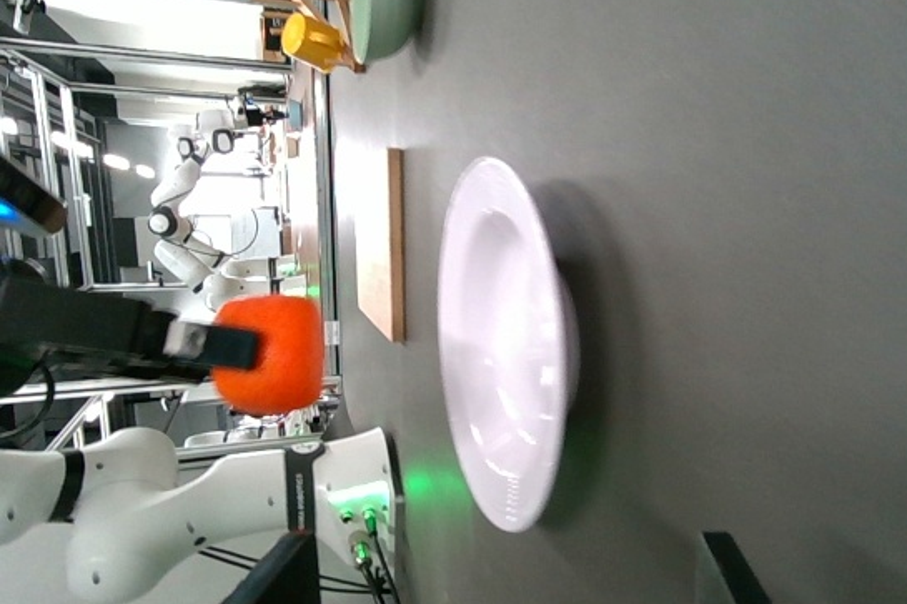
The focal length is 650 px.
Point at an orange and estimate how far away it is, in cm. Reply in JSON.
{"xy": [272, 353], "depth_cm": 46.8}
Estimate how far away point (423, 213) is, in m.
0.674
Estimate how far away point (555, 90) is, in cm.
36.3
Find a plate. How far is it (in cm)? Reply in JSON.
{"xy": [508, 366], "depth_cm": 42.0}
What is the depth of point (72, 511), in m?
0.776
